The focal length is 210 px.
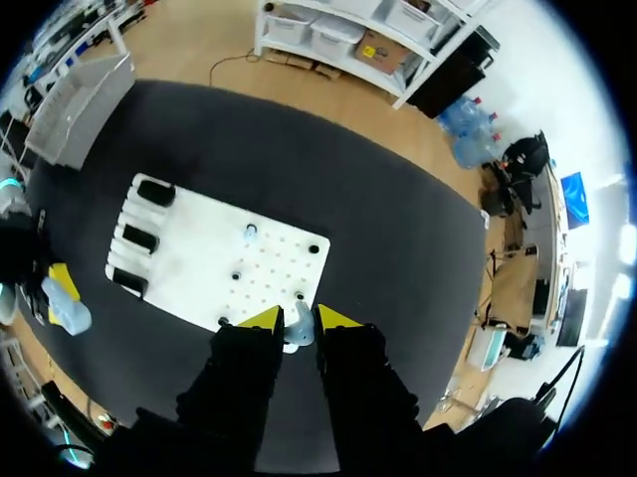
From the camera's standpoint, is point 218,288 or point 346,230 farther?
point 346,230

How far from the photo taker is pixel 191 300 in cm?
22.4

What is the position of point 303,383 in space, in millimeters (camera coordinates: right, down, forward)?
(-4, 213, 241)

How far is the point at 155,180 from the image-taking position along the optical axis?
0.774 ft

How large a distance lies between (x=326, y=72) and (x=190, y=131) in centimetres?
142.5

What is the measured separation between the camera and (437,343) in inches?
11.46

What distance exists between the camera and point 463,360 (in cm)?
110.4

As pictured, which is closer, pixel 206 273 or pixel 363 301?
pixel 206 273

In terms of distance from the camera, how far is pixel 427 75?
90.7 centimetres

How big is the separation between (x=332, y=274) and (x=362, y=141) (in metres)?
0.212

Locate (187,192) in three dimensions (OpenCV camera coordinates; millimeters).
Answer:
(-154, -52, 240)

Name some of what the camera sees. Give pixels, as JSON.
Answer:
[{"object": "pale earbud", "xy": [296, 336]}]

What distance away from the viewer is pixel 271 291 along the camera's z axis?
0.246 meters

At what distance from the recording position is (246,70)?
112.4cm

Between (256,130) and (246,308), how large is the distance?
24.4 cm

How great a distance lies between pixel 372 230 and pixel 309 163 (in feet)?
0.425

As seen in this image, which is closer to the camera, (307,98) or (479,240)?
(479,240)

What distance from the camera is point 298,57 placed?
1177 millimetres
